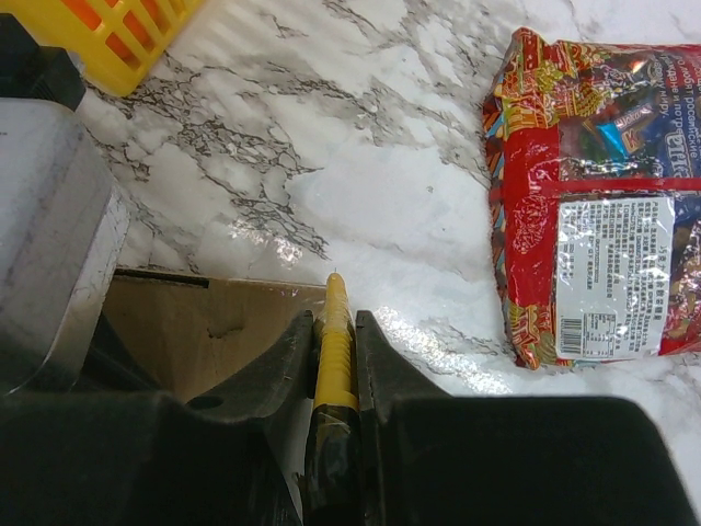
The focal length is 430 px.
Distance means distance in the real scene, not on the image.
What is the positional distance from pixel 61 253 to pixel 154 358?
0.163m

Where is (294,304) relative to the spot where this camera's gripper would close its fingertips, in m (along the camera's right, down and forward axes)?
(-0.023, -0.001, 0.061)

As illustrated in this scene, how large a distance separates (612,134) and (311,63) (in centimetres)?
19.4

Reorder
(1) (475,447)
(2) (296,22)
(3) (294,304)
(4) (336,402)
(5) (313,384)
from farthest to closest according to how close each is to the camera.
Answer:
(2) (296,22) > (3) (294,304) > (5) (313,384) > (4) (336,402) > (1) (475,447)

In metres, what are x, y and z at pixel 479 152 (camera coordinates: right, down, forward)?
(0.084, -0.075, 0.288)

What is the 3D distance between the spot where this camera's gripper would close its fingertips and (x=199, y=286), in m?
0.091

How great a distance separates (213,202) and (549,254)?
212 millimetres

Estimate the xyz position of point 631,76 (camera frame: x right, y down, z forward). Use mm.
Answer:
(169, -115, 258)

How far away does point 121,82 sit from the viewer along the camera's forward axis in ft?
0.803

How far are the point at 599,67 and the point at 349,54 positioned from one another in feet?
0.511

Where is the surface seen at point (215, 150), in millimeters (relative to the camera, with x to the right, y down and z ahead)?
(-88, -73, 274)

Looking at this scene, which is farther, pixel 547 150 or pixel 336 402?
pixel 547 150

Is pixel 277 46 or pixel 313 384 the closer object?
pixel 313 384

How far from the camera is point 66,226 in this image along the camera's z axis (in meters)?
0.061

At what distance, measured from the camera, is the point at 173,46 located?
276 millimetres

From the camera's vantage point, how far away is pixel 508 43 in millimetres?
295

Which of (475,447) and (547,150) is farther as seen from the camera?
(547,150)

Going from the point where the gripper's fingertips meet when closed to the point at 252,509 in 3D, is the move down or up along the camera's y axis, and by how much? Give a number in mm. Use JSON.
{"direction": "down", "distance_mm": 16}

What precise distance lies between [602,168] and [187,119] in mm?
258

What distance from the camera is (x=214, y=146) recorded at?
0.275m

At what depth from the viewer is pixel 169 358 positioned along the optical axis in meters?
0.207

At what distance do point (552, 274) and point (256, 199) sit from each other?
0.191 meters

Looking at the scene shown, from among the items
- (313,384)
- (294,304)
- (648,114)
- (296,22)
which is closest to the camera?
(313,384)

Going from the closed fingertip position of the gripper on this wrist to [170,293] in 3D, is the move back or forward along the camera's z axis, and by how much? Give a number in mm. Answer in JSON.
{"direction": "forward", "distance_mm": 59}

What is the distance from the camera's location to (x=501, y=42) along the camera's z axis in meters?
0.294

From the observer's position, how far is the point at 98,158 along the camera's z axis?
6.8cm

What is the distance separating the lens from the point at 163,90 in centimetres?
27.4
